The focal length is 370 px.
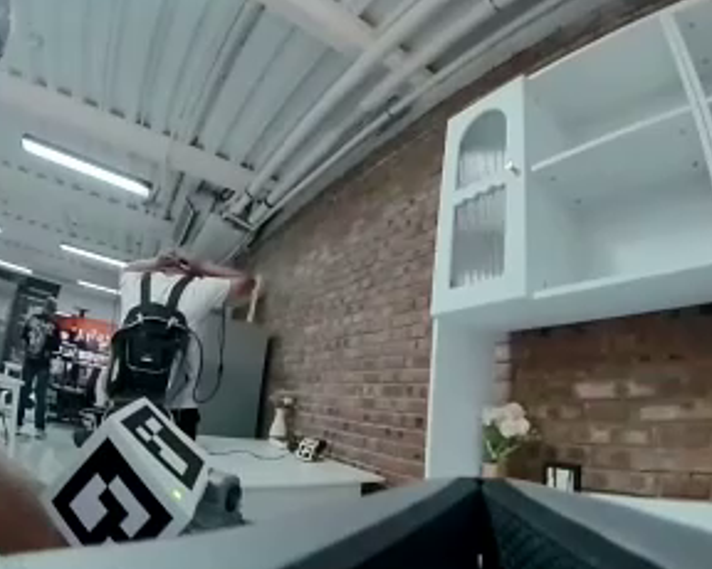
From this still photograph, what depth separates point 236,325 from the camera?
2.90 m

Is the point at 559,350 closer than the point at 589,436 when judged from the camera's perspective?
No

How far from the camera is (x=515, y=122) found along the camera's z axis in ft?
2.89

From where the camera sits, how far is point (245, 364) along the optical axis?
2.88 meters

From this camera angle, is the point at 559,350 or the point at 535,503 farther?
the point at 559,350

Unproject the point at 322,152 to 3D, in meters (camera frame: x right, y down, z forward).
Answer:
(-0.250, -0.886, 2.531)

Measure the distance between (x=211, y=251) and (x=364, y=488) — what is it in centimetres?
420.4

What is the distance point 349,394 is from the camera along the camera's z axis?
74.31 inches

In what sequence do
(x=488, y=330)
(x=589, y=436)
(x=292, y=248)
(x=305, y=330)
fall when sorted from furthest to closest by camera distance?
(x=292, y=248) > (x=305, y=330) > (x=488, y=330) > (x=589, y=436)

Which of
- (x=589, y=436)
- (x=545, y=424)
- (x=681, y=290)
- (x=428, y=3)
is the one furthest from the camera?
(x=428, y=3)

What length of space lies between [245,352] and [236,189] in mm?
1855

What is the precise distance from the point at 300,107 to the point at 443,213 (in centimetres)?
221.6

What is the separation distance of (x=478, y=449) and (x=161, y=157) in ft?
12.58

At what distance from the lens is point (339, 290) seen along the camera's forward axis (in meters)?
2.28

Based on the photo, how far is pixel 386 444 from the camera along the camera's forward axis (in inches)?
60.60

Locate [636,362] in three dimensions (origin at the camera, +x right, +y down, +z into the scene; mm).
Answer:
(679, 202, 733)

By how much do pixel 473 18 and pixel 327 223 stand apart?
66.74 inches

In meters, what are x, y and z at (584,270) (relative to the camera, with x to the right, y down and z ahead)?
(0.596, -0.038, 0.856)

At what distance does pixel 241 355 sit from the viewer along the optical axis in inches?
113.18

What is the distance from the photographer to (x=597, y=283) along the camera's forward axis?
59.1 cm

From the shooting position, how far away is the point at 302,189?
10.385 feet

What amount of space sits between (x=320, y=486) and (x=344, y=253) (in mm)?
1394

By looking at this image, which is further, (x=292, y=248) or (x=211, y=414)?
(x=292, y=248)
